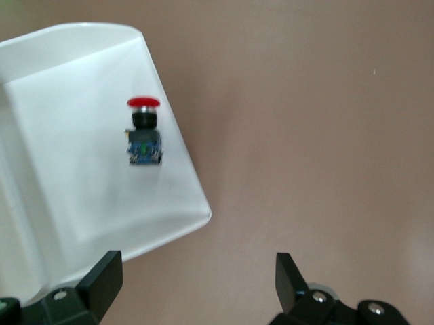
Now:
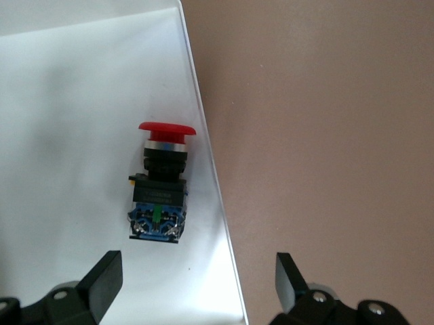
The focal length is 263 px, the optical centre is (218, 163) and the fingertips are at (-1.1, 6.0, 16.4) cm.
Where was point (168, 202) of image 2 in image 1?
[149, 140]
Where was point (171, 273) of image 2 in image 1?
[160, 192]
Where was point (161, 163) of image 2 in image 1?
[142, 119]
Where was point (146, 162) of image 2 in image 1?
[133, 121]
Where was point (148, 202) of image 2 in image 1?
[137, 142]
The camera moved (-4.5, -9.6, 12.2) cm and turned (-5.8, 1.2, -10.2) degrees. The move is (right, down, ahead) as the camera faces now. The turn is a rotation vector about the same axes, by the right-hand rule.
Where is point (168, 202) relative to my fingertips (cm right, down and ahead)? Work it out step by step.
Match in image 1: (149, 140)
Lens distortion: small
Without the rotation = (149, 140) rotated by (5.8, -1.2, 10.2) degrees = (150, 100)
Disparity in y = 100 − 202 = -102 px
Pixels from centre = 100 − 163 = -63 px
Depth = (focal length × move down − pixels from centre × move ahead) / disparity = (263 × (-9.6) − (-63) × 12.2) / (-102) = (-2524.8 − (-768.6)) / (-102) = -1756.2 / (-102) = 17.2 cm
Right of the camera = (x − centre x) × depth / focal length = (168 − 218) × 17.2 / 263 = -3.3 cm
Down from the camera = (y − centre y) × depth / focal length = (202 − 163) × 17.2 / 263 = 2.6 cm
Offset = (right, down, depth) − fingertips = (-3.3, 2.6, 17.2) − (-1.1, 6.0, 16.4) = (-2.2, -3.4, 0.8) cm
Is that point where the fingertips would close? no
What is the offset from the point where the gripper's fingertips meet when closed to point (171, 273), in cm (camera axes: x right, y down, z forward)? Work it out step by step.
Match in image 1: (160, 192)
Lens distortion: small
Without the rotation = (160, 192) rotated by (5.8, -1.2, 10.2) degrees = (153, 154)
Disparity in y = 154 − 273 = -119 px
Pixels from centre = 154 − 163 = -9 px
Depth = (focal length × move down − pixels from centre × move ahead) / disparity = (263 × (-9.6) − (-9) × 12.2) / (-119) = (-2524.8 − (-109.8)) / (-119) = -2415 / (-119) = 20.3 cm
Right of the camera = (x − centre x) × depth / focal length = (171 − 218) × 20.3 / 263 = -3.6 cm
Down from the camera = (y − centre y) × depth / focal length = (273 − 163) × 20.3 / 263 = 8.5 cm
Offset = (right, down, depth) − fingertips = (-3.6, 8.5, 20.3) − (-1.1, 6.0, 16.4) = (-2.5, 2.5, 3.9) cm
Is that point where the fingertips would close? no
